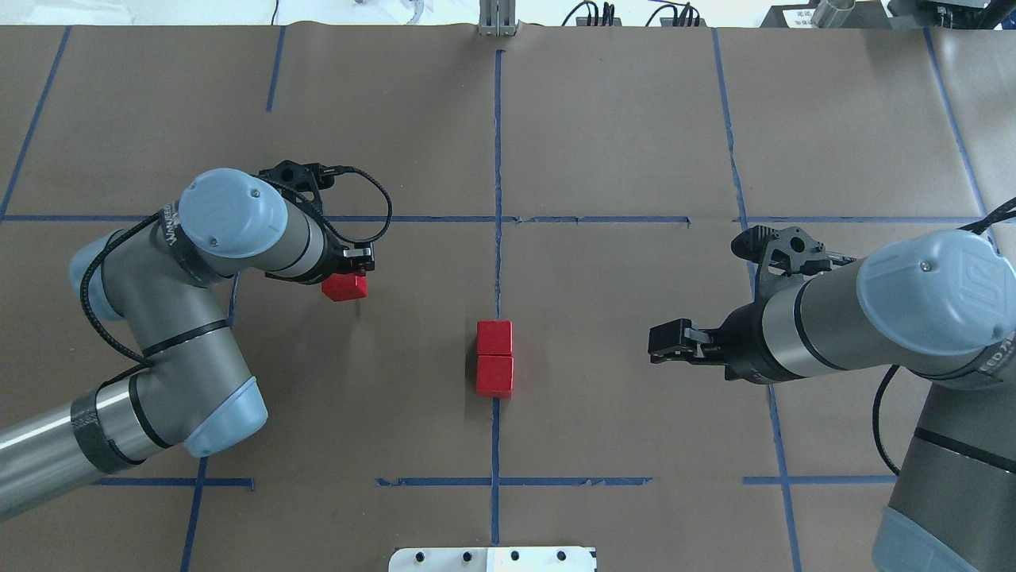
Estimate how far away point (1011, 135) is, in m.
0.96
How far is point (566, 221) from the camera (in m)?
0.90
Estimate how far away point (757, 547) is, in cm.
73.1
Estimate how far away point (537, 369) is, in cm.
81.7
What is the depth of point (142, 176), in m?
0.92
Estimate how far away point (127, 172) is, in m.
0.92
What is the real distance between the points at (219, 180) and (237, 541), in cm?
50.8
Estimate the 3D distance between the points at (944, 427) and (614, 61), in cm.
81.7
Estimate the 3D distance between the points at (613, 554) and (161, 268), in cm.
62.1
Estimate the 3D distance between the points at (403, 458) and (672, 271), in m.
0.49
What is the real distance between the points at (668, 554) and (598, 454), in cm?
15.2
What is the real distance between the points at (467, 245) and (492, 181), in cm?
12.5
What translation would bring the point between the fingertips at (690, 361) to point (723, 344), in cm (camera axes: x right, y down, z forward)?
-0.7, -3.2, -11.8
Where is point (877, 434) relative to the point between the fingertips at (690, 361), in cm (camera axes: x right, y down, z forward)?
14.7, 5.6, -10.0
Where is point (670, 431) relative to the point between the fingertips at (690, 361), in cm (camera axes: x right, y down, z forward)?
2.2, 12.0, 15.4
